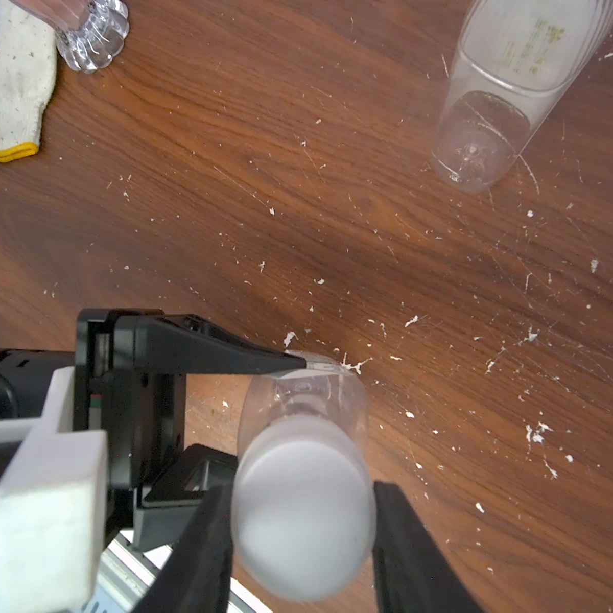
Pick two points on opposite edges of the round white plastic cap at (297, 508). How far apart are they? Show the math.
Real span ≈ 3.5 cm
Endpoints: (232, 508), (375, 508)
Span in pixels = 375 - 232 = 143 px
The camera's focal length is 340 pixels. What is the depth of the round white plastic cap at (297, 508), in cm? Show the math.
Depth = focal length · real span / span in pixels = 340 · 3.5 / 143 = 8.3 cm
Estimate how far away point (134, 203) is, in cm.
36.7
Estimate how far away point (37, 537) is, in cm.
7.7
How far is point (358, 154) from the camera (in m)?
0.319
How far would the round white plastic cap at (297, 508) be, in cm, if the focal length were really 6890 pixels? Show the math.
Depth = focal length · real span / span in pixels = 6890 · 3.5 / 143 = 168.6 cm
